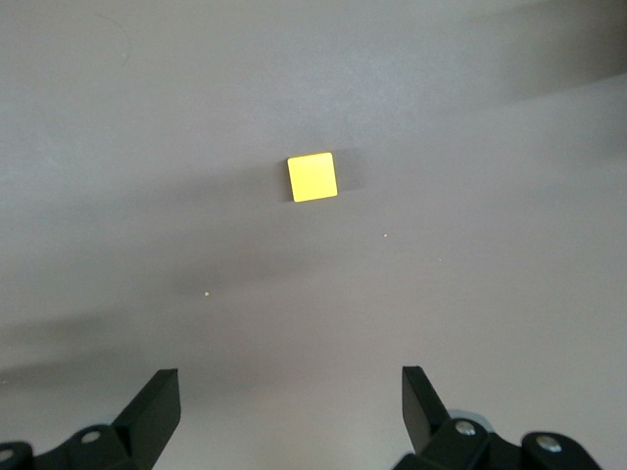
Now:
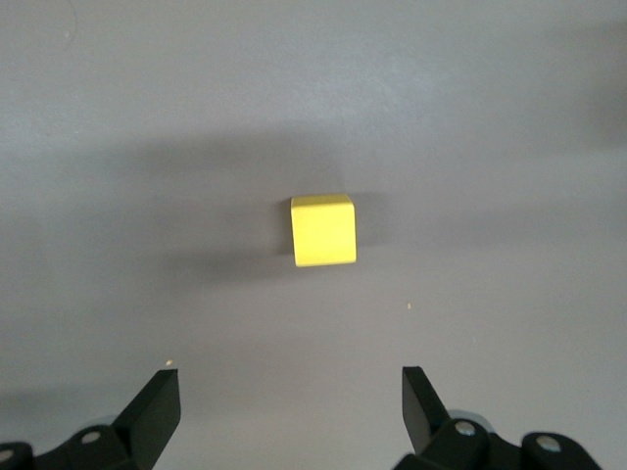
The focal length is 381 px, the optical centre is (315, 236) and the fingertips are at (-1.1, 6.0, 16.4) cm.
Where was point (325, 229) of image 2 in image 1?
[314, 173]
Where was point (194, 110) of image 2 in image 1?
[214, 99]
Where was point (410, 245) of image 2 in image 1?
[380, 186]
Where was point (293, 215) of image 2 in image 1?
[289, 164]
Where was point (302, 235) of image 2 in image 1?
[297, 179]
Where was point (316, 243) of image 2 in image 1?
[308, 183]
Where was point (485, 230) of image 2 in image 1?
[437, 171]
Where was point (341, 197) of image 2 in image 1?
[324, 152]
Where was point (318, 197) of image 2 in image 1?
[308, 154]
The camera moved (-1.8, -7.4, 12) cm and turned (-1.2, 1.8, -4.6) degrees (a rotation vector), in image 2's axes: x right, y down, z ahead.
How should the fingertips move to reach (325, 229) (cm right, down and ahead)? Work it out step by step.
In image 1: (314, 173)
Lens distortion: small
Without the rotation = (314, 173) rotated by (1.2, -1.8, 4.6) degrees = (307, 164)
Shift in y = 164 − 229 = -65 px
Pixels from centre = 164 − 236 = -72 px
Depth = (focal length × move down − pixels from centre × move ahead) / shift = (381 × (-7.4) − (-72) × 12) / (-65) = (-2819.4 − (-864)) / (-65) = -1955.4 / (-65) = 30.1 cm
Right of the camera = (x − centre x) × depth / focal length = (325 − 315) × 30.1 / 381 = 0.8 cm
Down from the camera = (y − centre y) × depth / focal length = (229 − 236) × 30.1 / 381 = -0.6 cm
Offset = (right, down, depth) − fingertips = (0.8, -0.6, 30.1) − (-1.1, 6.0, 16.4) = (1.9, -6.6, 13.7) cm
Between the fingers? no
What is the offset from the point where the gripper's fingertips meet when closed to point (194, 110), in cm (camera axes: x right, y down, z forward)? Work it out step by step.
In image 1: (214, 99)
Lens distortion: small
Without the rotation = (214, 99) rotated by (1.2, -1.8, 4.6) degrees = (212, 80)
Shift in y = 80 − 110 = -30 px
Pixels from centre = 80 − 236 = -156 px
Depth = (focal length × move down − pixels from centre × move ahead) / shift = (381 × (-7.4) − (-156) × 12) / (-30) = (-2819.4 − (-1872)) / (-30) = -947.4 / (-30) = 31.6 cm
Right of the camera ≈ -10.2 cm
Down from the camera ≈ -10.6 cm
Offset = (right, down, depth) − fingertips = (-10.2, -10.6, 31.6) − (-1.1, 6.0, 16.4) = (-9.1, -16.6, 15.2) cm
Between the fingers? no
